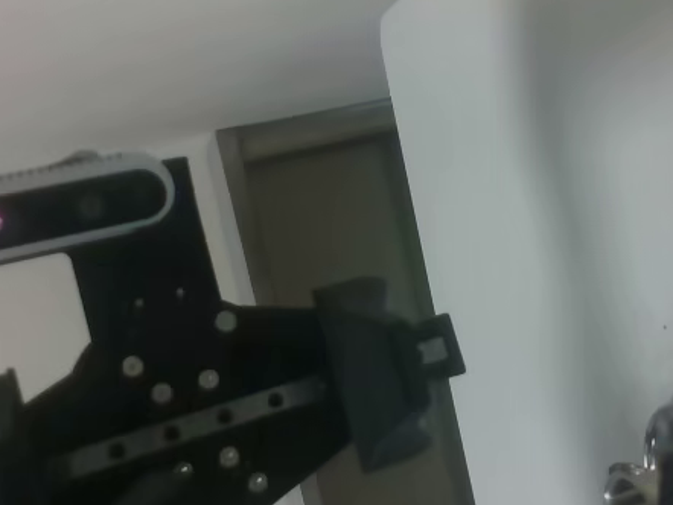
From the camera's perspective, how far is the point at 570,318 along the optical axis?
0.447 m

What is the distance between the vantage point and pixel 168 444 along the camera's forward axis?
22.8cm

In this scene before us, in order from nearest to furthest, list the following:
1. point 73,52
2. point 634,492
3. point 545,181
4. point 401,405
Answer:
point 401,405
point 634,492
point 545,181
point 73,52

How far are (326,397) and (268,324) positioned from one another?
0.95 inches

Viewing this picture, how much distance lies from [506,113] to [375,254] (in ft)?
3.864

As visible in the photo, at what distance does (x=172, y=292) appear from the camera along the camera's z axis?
23.8 centimetres

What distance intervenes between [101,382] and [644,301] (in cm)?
22.9

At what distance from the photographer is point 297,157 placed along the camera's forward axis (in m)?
1.594

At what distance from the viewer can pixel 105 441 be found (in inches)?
8.89

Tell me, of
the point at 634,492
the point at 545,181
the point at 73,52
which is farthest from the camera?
the point at 73,52

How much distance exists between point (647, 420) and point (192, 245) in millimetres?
237

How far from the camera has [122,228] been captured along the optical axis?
228 mm

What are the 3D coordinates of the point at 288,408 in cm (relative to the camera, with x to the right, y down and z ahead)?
(-1.2, 4.0, 23.6)

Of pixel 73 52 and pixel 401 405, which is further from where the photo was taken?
pixel 73 52

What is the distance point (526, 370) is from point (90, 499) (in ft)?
1.152

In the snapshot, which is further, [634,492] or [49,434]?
[634,492]

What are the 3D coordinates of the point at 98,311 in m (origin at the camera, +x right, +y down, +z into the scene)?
(-0.058, 0.015, 0.233)

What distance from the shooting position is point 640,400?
39.3cm

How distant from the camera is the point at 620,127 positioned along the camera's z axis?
14.06 inches

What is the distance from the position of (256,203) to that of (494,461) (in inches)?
39.58

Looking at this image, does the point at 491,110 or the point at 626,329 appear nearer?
the point at 626,329

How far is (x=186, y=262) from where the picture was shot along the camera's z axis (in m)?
0.240

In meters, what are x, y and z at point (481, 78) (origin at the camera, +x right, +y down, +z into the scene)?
(0.078, -0.093, 0.493)
